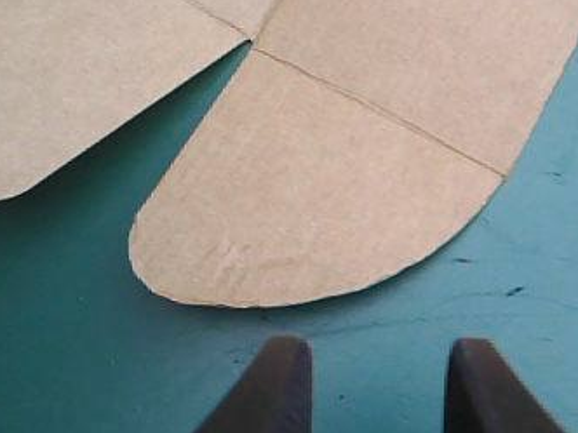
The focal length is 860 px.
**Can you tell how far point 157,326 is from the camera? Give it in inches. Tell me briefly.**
Point 157,326 sits 5.8 in from the camera.

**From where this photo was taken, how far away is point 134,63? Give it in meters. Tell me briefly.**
Relative to the camera, point 134,63 sits at a depth of 0.149 m.

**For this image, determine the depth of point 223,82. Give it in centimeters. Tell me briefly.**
From the viewpoint of this photo, point 223,82 is 15.4 cm away.

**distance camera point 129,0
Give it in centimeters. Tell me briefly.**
Point 129,0 lies at roughly 15.2 cm from the camera.

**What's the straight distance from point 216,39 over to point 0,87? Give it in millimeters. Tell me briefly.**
The actual distance between point 216,39 and point 0,87 is close to 36 mm.

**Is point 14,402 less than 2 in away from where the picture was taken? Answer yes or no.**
no

